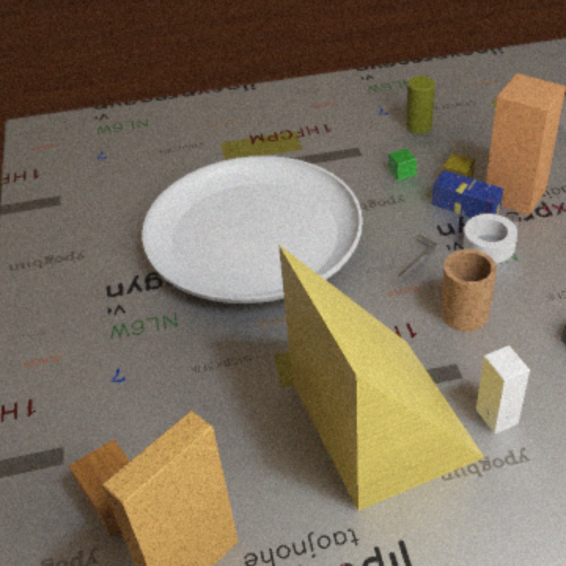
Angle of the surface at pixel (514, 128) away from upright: 0°
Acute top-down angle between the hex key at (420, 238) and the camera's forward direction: 47°
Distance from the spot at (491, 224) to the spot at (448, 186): 2 inches
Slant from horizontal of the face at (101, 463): 0°
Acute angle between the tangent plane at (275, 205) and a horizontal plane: 0°
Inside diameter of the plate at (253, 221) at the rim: 8 inches
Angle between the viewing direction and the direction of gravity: 46°
